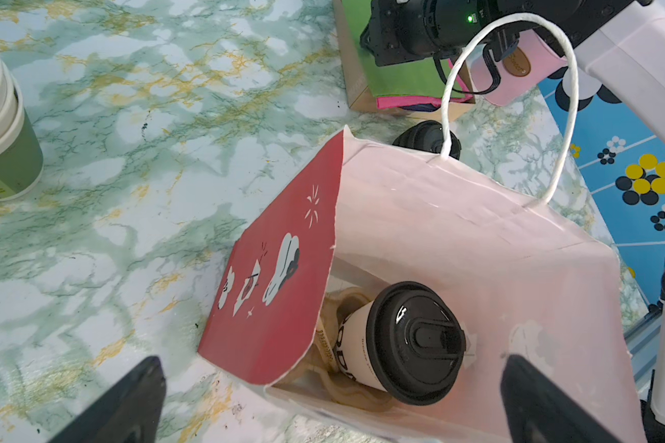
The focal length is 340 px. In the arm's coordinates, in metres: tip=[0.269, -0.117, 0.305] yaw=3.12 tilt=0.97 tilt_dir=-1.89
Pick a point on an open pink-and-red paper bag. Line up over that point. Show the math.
Open pink-and-red paper bag: pixel (456, 232)
Where the gripper would land: (287, 368)
Error right in the picture ≈ 0.150 m
Error up in the picture ≈ 0.081 m
Picture right, in the arm's axes = (cos(yaw), sin(yaw)) = (cos(3.12), sin(3.12)) = (-1.000, 0.022)
Picture up, in the arm's axes = (-sin(yaw), cos(yaw)) = (-0.022, -1.000)
Move = error right × picture right + error up × picture up = 0.150 × (-1.000, 0.022) + 0.081 × (-0.022, -1.000) = (-0.152, -0.078) m
Goal = tip + move = (0.269, -0.117) + (-0.152, -0.078) = (0.117, -0.195) m
Length of the move = √((-0.152)² + (-0.078)²) = 0.171 m
Lined up before moving (within 0.02 m)? 0.171 ≥ 0.02, so no
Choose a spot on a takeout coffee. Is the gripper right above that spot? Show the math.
Takeout coffee: pixel (403, 343)
Where the gripper would land: (287, 368)
Error right in the picture ≈ 0.131 m
Error up in the picture ≈ 0.010 m
Picture right, in the arm's axes = (cos(yaw), sin(yaw)) = (cos(3.12), sin(3.12)) = (-1.000, 0.022)
Picture up, in the arm's axes = (-sin(yaw), cos(yaw)) = (-0.022, -1.000)
Move = error right × picture right + error up × picture up = 0.131 × (-1.000, 0.022) + 0.010 × (-0.022, -1.000) = (-0.131, -0.007) m
Goal = tip + move = (0.269, -0.117) + (-0.131, -0.007) = (0.138, -0.124) m
Length of the move = √((-0.131)² + (-0.007)²) = 0.131 m
Lined up (within 0.02 m)? 0.131 ≥ 0.02, so no
